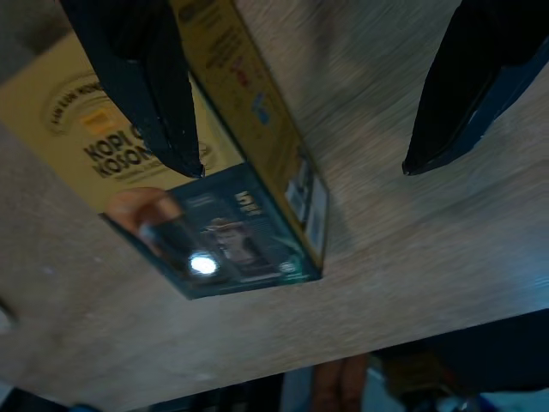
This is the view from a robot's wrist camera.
The coffee box @ (215,189) is at a depth of 5.5 inches.
Of the pair the surface at (487,106) and the surface at (536,174), the one farther out is the surface at (536,174).
The image puts the surface at (482,99) at a depth of 2.8 inches.
The camera is separated from the surface at (40,328) by 18.1 inches.
